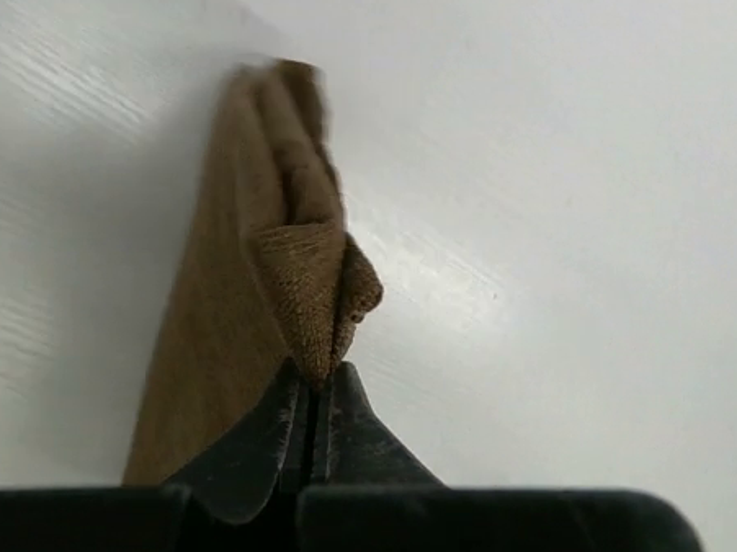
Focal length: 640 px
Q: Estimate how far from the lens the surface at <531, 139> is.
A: 409mm from the camera.
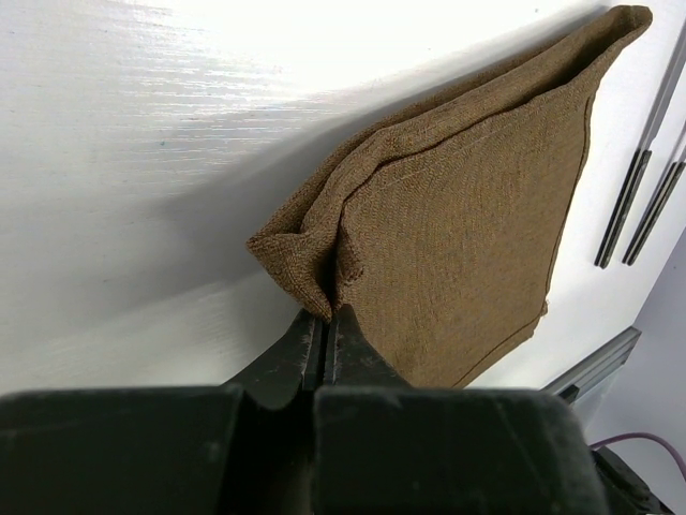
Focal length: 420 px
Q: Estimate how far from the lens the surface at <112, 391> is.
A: 34mm from the camera.
